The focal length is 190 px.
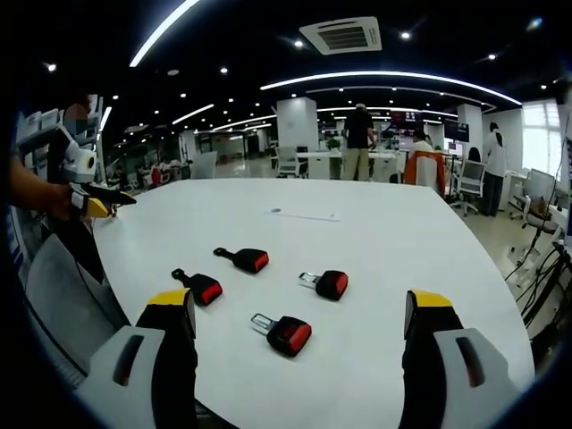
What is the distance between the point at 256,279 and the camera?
0.355 m

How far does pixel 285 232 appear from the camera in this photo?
1.797ft

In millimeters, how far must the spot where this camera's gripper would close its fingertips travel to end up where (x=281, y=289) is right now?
216

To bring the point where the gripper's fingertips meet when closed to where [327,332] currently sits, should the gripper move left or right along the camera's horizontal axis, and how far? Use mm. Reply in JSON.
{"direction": "right", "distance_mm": 46}

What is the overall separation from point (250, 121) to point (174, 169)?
3.043 meters

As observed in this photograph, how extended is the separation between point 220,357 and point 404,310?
11.21 inches

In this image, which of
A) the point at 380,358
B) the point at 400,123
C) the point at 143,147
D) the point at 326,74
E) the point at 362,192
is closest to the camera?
the point at 380,358

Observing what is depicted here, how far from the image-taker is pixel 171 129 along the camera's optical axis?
571.3 cm

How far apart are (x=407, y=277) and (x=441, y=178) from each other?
2587 millimetres

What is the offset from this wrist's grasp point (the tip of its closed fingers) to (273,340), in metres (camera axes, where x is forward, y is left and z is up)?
(0.076, 0.029, -0.106)

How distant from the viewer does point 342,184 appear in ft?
3.573

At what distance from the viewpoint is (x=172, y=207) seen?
90.3 centimetres

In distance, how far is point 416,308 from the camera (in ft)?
0.230

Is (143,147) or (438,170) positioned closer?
(438,170)

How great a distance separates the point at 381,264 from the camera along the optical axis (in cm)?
36.1

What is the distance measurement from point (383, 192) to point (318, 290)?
750 millimetres

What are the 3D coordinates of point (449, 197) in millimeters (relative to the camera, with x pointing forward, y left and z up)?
(2529, -2819, 225)

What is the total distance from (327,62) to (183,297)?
180.88 inches

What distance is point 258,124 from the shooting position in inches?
237.80

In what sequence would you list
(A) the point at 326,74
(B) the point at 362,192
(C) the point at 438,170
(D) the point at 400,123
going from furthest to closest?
1. (A) the point at 326,74
2. (D) the point at 400,123
3. (C) the point at 438,170
4. (B) the point at 362,192

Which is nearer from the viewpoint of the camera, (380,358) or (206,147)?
(380,358)

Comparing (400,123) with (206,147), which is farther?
(206,147)

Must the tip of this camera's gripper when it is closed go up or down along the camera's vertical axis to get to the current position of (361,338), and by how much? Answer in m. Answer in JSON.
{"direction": "down", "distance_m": 0.116}

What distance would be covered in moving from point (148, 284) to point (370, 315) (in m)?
0.457

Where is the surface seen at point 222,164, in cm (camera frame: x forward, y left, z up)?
(586.4, 232.9, 151.7)

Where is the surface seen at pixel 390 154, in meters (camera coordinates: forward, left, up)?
(3.046, -1.802, 1.038)

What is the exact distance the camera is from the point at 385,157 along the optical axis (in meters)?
3.007
